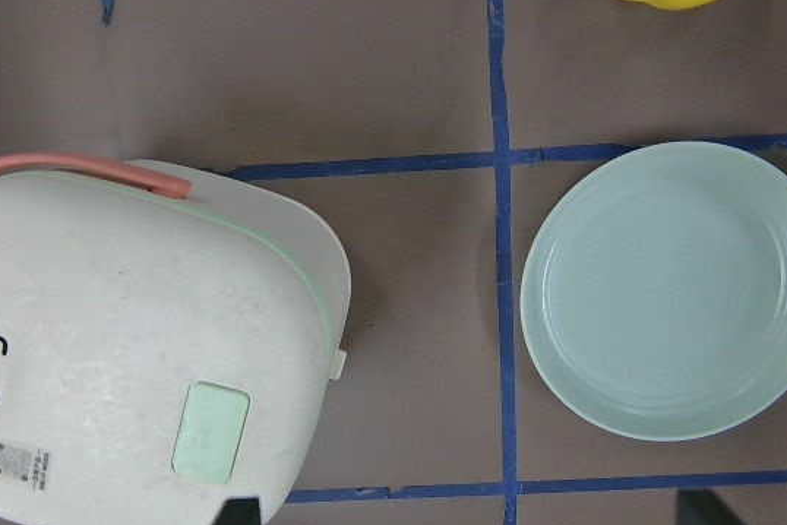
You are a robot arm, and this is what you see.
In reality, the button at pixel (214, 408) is 2.5 centimeters wide.
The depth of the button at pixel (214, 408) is 28.6 centimeters.
